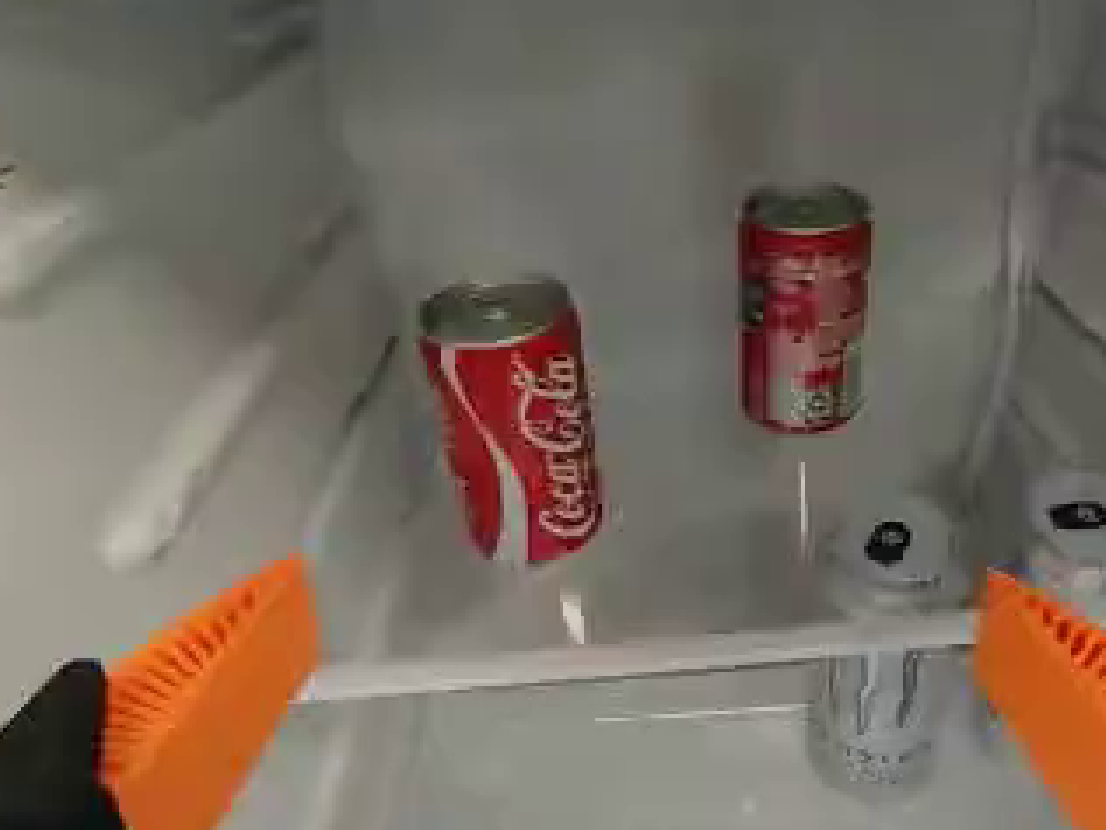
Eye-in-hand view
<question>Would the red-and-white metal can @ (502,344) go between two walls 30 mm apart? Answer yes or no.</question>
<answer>no</answer>
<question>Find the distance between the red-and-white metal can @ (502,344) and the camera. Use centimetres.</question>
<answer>It's about 28.4 cm away.</answer>
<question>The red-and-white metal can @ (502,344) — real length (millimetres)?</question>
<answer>It measures roughly 111 mm.</answer>
